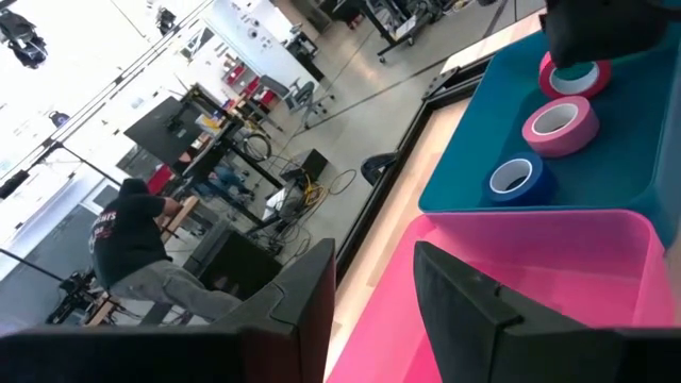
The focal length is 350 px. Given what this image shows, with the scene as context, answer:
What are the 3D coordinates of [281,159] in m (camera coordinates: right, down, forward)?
(-0.663, -0.384, 3.686)

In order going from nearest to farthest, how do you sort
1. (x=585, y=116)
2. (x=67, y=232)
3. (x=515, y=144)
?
(x=585, y=116) < (x=515, y=144) < (x=67, y=232)

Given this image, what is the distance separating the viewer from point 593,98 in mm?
348

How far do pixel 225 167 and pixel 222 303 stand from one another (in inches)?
61.07

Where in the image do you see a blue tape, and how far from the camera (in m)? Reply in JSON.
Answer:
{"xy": [515, 178], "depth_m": 0.338}

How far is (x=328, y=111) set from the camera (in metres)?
4.66

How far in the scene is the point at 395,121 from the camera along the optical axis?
2936 mm

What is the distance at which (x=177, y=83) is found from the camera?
4.02 meters

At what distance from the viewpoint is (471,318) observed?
0.07 meters

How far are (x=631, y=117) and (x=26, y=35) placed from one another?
473.5 centimetres

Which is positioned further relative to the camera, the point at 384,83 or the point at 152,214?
the point at 384,83

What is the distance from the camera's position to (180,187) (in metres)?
2.92

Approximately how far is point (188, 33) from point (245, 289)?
3335 millimetres

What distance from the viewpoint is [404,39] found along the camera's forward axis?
12.707 feet

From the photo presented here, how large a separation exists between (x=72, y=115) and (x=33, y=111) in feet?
0.98

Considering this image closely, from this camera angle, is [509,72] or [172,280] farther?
[172,280]

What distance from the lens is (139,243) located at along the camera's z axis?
6.711ft

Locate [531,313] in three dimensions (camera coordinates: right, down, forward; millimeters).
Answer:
(34, 22, 62)

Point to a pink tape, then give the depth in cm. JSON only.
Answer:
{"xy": [554, 121], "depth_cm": 34.2}
